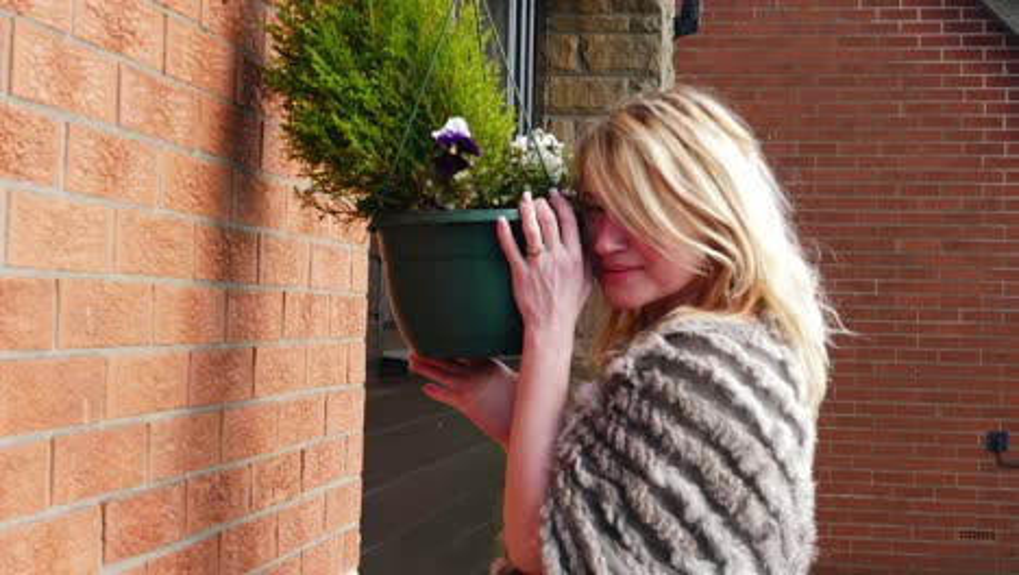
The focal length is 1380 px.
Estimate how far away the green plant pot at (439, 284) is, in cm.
205.1
